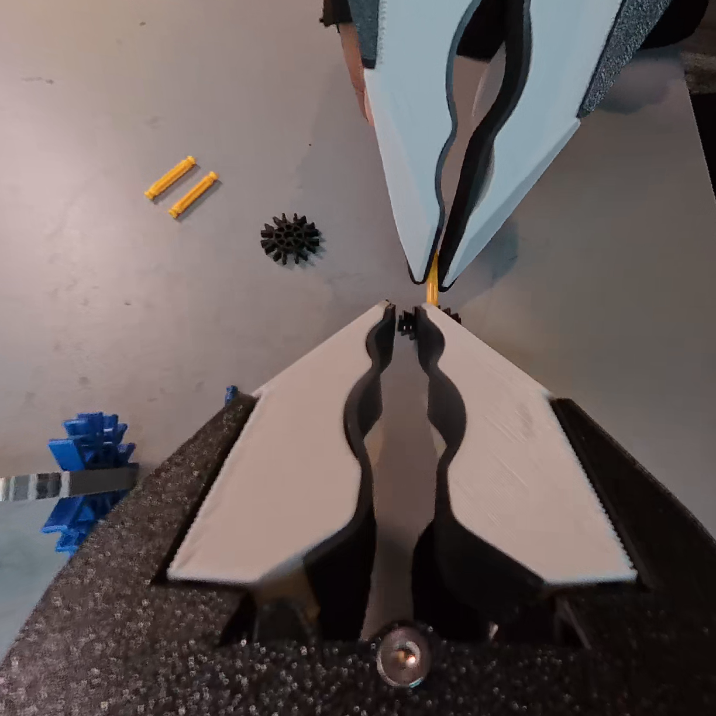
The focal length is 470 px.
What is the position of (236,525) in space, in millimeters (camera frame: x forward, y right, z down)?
(73, -17, 25)

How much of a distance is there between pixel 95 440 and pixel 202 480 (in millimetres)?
73

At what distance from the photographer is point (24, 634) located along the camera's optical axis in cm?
6.4

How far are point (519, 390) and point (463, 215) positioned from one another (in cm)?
6.9

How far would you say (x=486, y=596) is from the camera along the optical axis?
0.230ft

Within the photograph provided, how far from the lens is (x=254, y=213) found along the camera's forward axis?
0.201 metres

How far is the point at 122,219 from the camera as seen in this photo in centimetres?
20.0

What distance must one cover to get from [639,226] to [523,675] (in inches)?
8.24

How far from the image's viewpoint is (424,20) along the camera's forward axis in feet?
0.380

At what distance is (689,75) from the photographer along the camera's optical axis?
4.065ft

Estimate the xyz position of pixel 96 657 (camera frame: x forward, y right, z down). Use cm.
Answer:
(5.9, -3.0, 3.5)

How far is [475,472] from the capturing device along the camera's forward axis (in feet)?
0.256

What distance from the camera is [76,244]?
0.195 m

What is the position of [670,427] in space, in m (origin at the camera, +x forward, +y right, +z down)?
(0.163, 0.118, 0.026)

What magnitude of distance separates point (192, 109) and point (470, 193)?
151 mm

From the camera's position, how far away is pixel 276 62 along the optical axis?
237mm

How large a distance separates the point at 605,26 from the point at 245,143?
0.151 metres
